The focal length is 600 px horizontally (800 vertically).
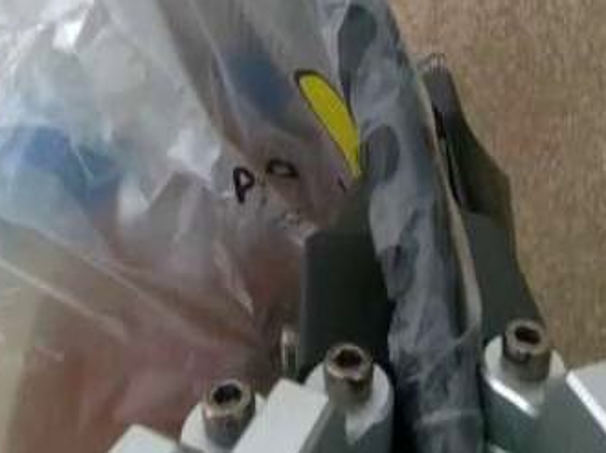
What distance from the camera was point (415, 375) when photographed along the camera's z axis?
88 millimetres

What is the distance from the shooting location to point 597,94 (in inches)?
13.45

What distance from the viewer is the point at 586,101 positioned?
0.34 m

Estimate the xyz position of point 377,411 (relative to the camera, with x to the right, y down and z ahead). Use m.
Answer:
(0.011, 0.020, 0.084)

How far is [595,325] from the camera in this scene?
32.1 cm

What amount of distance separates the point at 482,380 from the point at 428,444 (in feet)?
0.03

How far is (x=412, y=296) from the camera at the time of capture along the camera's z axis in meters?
0.09

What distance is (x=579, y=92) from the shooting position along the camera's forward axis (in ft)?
1.14

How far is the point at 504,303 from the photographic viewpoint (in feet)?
0.31

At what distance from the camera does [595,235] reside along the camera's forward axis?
0.33 metres

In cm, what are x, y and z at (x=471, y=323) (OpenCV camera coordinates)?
(2.6, 1.1, 9.0)

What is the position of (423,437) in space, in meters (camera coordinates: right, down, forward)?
(0.018, 0.023, 0.087)

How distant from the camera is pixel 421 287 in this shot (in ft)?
0.30
